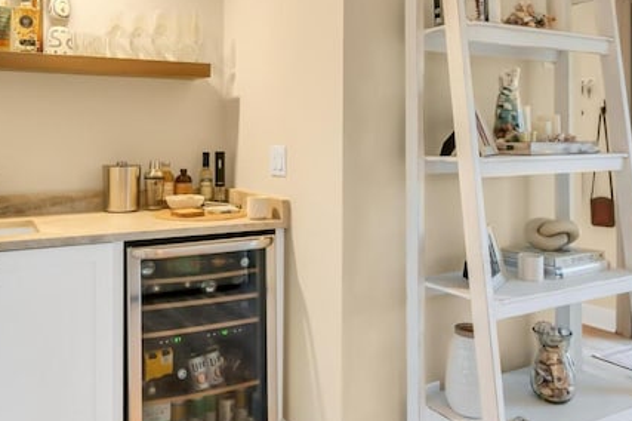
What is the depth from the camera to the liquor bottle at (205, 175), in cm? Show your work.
Edges: (206, 150), (206, 200)
True span parallel to the image plane ≈ 23.4 cm
Apparent span = 200 - 150 = 50 px
Focal length ≈ 590 px
Distance from the camera = focal length * true span / apparent span = 590 * 23.4 / 50 = 276.1 cm
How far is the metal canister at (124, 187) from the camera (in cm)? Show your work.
Edges: (122, 161), (122, 214)
True span parallel to the image plane ≈ 22.4 cm
Apparent span = 214 - 161 = 53 px
Distance from the camera = focal length * true span / apparent span = 590 * 22.4 / 53 = 249.4 cm
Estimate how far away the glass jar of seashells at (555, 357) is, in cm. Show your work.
Edges: (552, 323), (552, 404)
True span parallel to the image plane ≈ 27.7 cm
Apparent span = 404 - 323 = 81 px
Distance from the camera = focal length * true span / apparent span = 590 * 27.7 / 81 = 201.8 cm
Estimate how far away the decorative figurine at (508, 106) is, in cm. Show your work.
Edges: (505, 72), (510, 143)
True span parallel to the image plane ≈ 23.9 cm
Apparent span = sqrt((510 - 505)^2 + (143 - 72)^2) = 71 px
Distance from the camera = focal length * true span / apparent span = 590 * 23.9 / 71 = 198.6 cm
